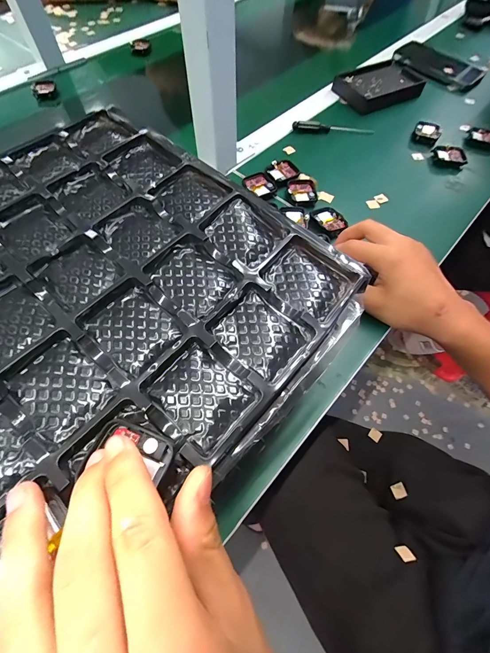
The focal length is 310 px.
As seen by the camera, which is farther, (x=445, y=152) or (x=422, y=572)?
(x=445, y=152)

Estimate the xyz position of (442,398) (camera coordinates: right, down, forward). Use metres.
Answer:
(0.661, 0.239, 1.021)

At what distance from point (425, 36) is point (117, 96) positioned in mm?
710

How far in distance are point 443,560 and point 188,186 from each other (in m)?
0.448

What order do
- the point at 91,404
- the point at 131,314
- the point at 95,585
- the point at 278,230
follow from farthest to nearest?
the point at 278,230
the point at 131,314
the point at 91,404
the point at 95,585

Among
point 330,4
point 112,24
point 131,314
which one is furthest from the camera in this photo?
point 330,4

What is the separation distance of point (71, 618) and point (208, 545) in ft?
0.158

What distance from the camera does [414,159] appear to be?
464 millimetres

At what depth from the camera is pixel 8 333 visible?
0.593 ft

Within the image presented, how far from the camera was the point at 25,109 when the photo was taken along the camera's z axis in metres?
0.543

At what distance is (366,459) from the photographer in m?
0.398

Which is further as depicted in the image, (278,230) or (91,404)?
(278,230)

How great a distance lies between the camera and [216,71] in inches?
12.82

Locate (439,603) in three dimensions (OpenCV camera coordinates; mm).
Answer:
(185, 263, 291)

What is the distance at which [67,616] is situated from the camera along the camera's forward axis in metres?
0.096

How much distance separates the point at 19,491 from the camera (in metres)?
0.130

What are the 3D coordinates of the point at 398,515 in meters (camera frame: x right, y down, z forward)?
(0.180, 0.222, 0.358)

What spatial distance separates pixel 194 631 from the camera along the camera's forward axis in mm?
92

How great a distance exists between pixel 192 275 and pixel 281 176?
0.967 ft

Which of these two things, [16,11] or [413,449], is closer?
[413,449]

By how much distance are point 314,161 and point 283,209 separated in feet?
0.723

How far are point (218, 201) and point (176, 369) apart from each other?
0.132 meters

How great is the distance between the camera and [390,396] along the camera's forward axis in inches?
40.33
